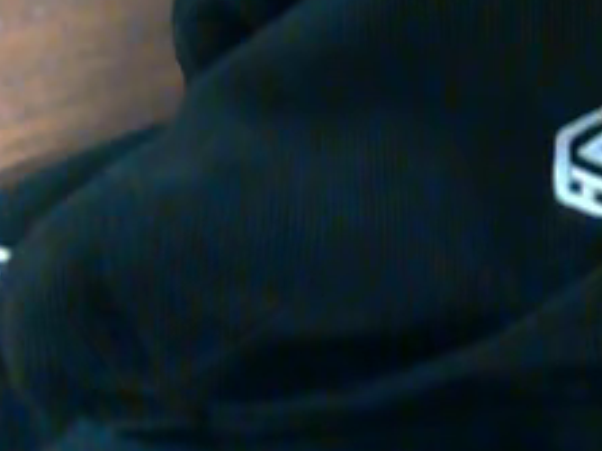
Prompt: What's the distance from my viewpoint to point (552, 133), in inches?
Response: Estimated at 5.9 inches.

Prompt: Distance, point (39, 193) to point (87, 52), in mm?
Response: Straight line: 30 millimetres.

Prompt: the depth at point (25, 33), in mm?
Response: Depth: 176 millimetres.

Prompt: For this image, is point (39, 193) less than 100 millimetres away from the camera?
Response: no

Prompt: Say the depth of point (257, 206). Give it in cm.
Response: That's 15.1 centimetres.

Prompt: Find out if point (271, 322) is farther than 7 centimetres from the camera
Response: yes

